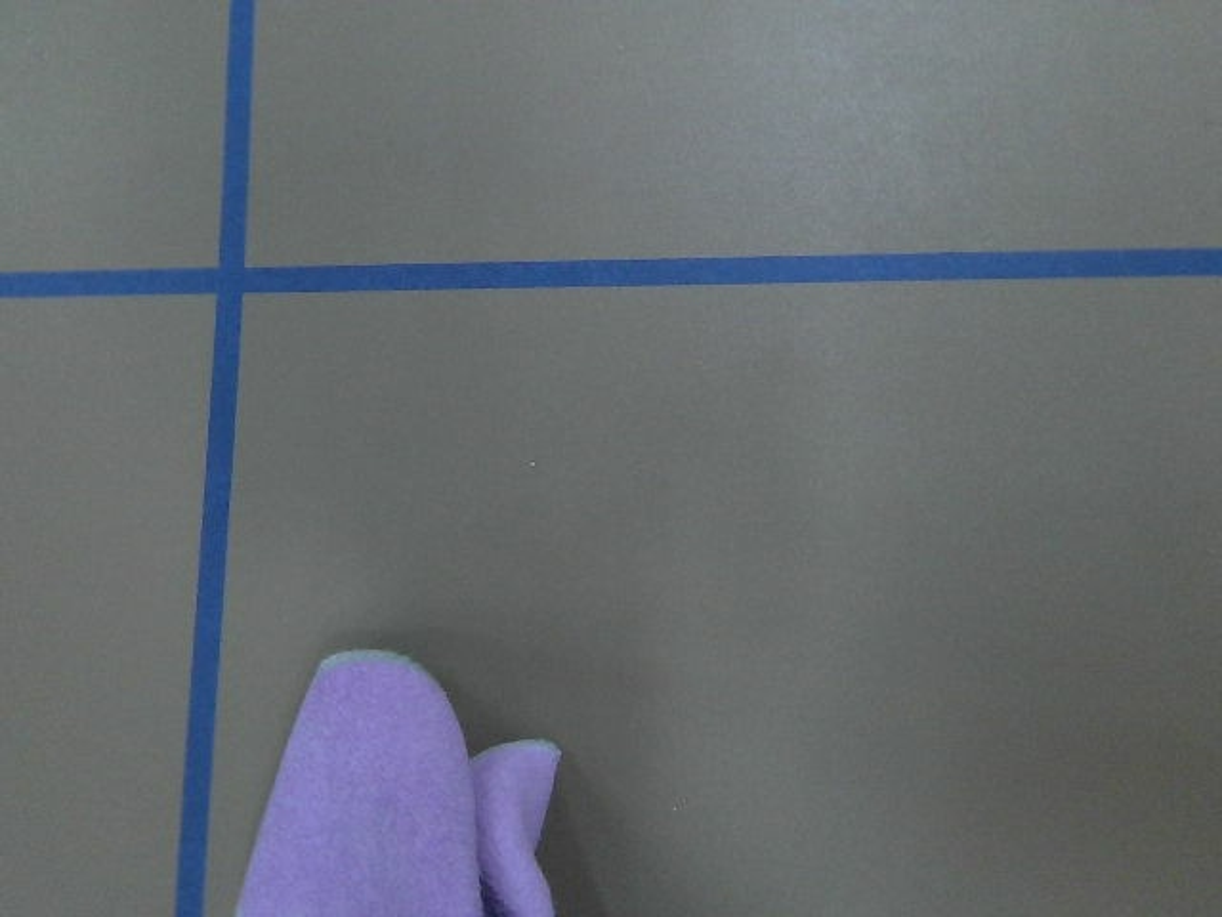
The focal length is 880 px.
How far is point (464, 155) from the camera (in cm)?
33.4
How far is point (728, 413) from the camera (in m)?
0.316
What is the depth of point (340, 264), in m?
0.332
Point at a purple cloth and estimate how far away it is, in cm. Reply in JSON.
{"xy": [384, 826], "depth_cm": 24.4}
